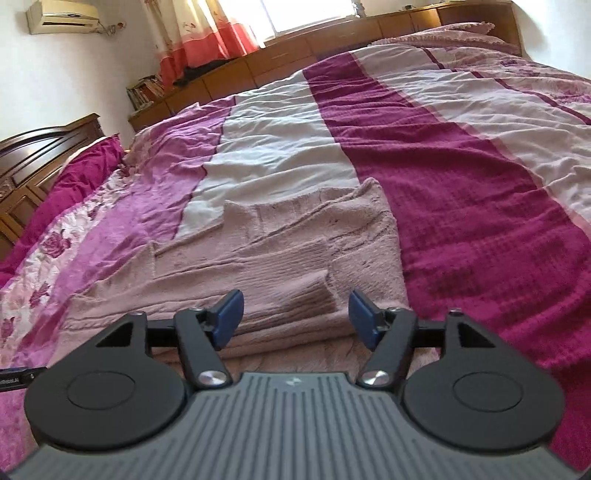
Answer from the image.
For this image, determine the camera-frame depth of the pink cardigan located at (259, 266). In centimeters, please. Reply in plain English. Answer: 23.4 cm, roughly.
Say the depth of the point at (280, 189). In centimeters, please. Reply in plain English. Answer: 36.4 cm.
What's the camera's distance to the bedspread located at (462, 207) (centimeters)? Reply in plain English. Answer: The depth is 20.9 cm.
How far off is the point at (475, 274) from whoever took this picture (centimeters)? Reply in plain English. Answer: About 15.9 cm.
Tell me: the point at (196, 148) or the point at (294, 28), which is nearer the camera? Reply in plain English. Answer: The point at (196, 148) is closest.
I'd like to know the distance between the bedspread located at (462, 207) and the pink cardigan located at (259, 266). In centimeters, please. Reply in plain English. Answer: That's roughly 18.6 cm.
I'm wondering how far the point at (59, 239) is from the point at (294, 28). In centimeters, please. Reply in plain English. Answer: Around 248.8 cm.
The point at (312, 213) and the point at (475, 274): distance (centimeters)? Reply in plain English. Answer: I'd say 15.8 cm.
